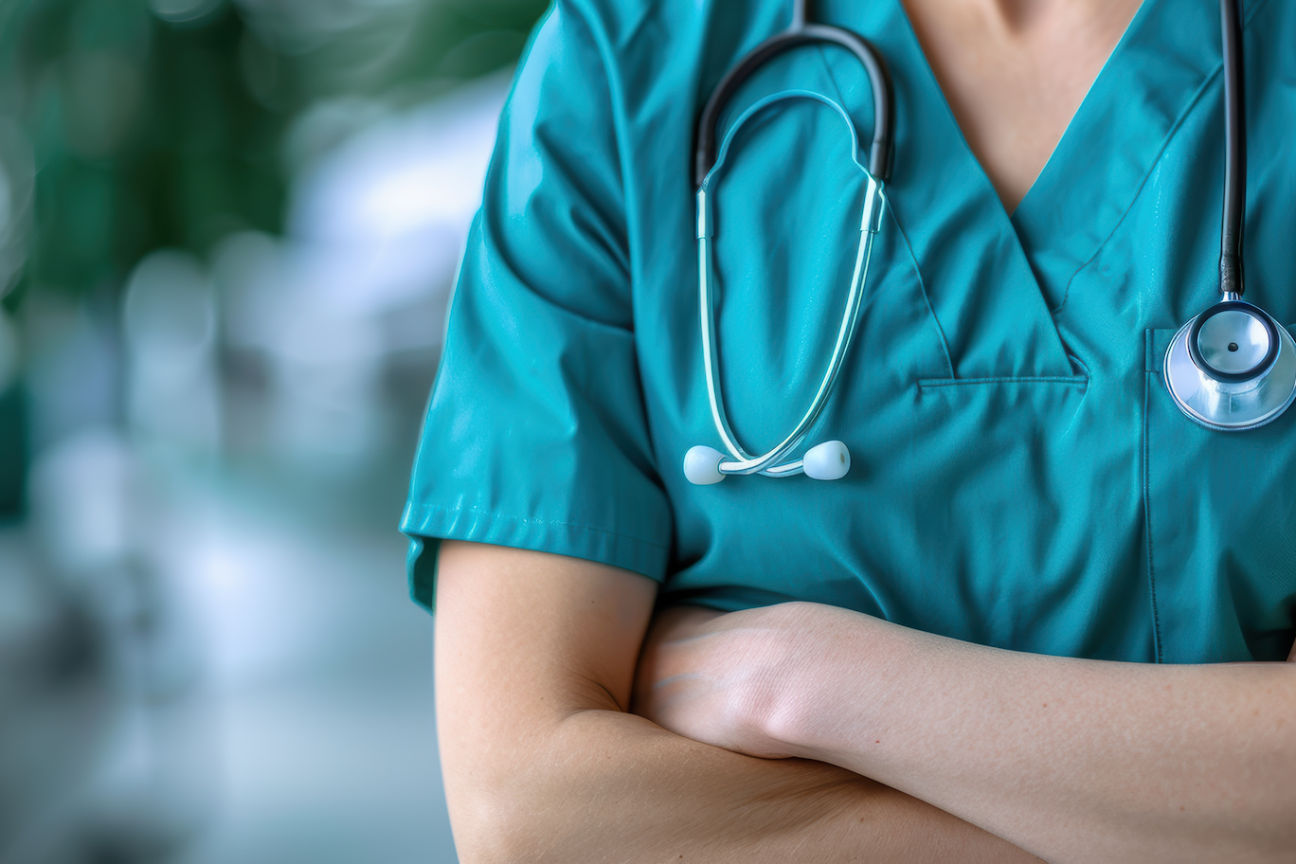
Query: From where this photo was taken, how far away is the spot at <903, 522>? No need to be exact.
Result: I'd estimate 56 centimetres.
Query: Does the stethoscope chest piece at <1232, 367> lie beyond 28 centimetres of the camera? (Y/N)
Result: Y
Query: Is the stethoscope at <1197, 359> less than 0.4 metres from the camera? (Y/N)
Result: N
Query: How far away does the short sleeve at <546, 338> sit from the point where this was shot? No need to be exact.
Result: That's 58 centimetres.
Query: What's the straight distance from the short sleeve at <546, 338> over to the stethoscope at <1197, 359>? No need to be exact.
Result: The distance is about 23 centimetres.
